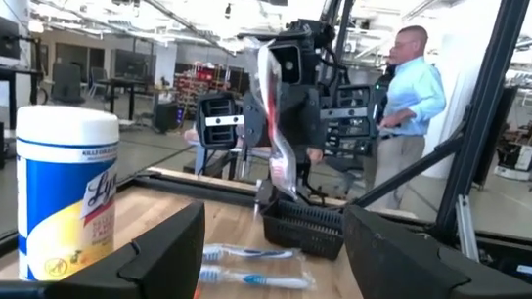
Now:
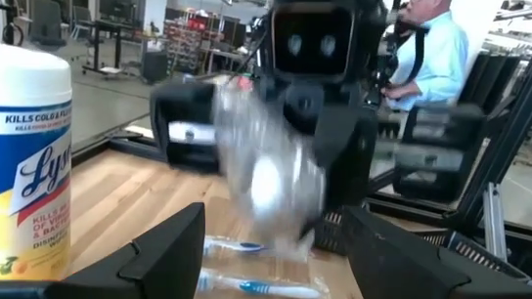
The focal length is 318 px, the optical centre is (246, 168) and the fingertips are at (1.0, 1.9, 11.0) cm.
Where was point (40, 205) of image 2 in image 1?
[98, 213]
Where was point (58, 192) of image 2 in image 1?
[108, 206]
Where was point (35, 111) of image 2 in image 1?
[98, 148]
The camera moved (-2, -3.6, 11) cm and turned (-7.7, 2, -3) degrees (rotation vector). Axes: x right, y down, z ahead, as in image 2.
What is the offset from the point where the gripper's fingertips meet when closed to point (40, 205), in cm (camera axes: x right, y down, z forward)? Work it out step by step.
Match in image 1: (98, 213)
Lens distortion: small
Without the rotation = (98, 213) rotated by (7.7, -2, 3) degrees = (85, 162)
Parallax in x = 85 − 40 = 45 px
Pixels from centre = 85 − 246 = -161 px
Depth = (focal length × move right − pixels from centre × move ahead) ÷ parallax = (318 × (-2) − (-161) × 11) ÷ 45 = (-636 − (-1771)) ÷ 45 = 1135 ÷ 45 = 25.2 cm
Right of the camera = (x − centre x) × depth ÷ focal length = (40 − 246) × 25.2 ÷ 318 = -16.3 cm
Down from the camera = (y − centre y) × depth ÷ focal length = (205 − 168) × 25.2 ÷ 318 = 2.9 cm
Offset = (right, down, depth) − fingertips = (-16.3, 2.9, 25.2) − (1.0, 1.9, 11.0) = (-17.3, 1.0, 14.2) cm
Is that point where the fingertips would close? no
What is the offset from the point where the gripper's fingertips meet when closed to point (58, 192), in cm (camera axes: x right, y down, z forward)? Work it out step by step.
Match in image 1: (108, 206)
Lens distortion: small
Without the rotation = (108, 206) rotated by (7.7, -2, 3) degrees = (95, 156)
Parallax in x = 95 − 58 = 37 px
Pixels from centre = 95 − 246 = -151 px
Depth = (focal length × move right − pixels from centre × move ahead) ÷ parallax = (318 × (-2) − (-151) × 11) ÷ 37 = (-636 − (-1661)) ÷ 37 = 1025 ÷ 37 = 27.7 cm
Right of the camera ≈ -16.6 cm
Down from the camera ≈ 2.1 cm
Offset = (right, down, depth) − fingertips = (-16.6, 2.1, 27.7) − (1.0, 1.9, 11.0) = (-17.6, 0.2, 16.7) cm
Is that point where the fingertips would close? no
